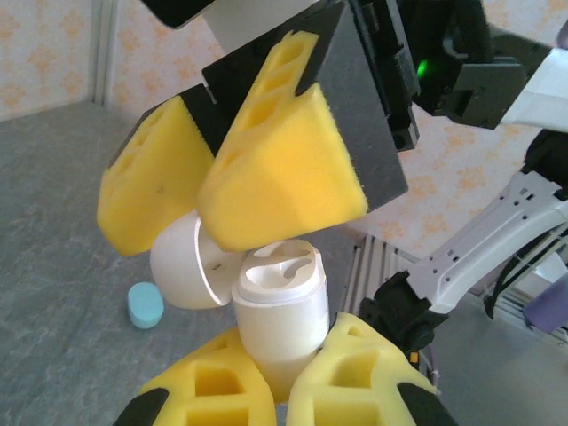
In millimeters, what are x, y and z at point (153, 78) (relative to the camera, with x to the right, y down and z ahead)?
(-290, -310, 796)

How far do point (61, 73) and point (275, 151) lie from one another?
0.855 m

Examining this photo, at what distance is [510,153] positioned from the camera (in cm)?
64.2

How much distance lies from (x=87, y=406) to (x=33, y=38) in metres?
0.651

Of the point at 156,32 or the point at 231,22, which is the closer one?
the point at 231,22

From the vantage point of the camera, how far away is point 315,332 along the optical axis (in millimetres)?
74

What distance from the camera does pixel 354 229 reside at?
2.691 ft

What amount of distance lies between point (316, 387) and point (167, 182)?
89 millimetres

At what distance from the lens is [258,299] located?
7.0 cm

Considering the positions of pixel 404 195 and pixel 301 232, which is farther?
pixel 404 195

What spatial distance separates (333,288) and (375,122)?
1.840 feet

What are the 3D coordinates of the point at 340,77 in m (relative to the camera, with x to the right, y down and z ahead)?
(0.014, -0.031, 0.080)

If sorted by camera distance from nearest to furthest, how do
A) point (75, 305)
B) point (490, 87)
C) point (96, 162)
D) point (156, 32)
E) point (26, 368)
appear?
point (490, 87)
point (26, 368)
point (75, 305)
point (96, 162)
point (156, 32)

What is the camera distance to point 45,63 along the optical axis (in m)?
0.690

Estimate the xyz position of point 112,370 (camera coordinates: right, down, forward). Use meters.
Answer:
(-0.187, 0.175, 0.386)

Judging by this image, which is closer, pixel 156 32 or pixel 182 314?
pixel 182 314

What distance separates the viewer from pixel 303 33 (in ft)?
0.317

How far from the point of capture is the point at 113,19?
74.5 centimetres

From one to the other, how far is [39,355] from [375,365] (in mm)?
430

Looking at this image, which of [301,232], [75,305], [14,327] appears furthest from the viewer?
[75,305]

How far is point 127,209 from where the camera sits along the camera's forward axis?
11.0 centimetres

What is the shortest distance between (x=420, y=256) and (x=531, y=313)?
0.874 ft

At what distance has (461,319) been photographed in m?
0.693
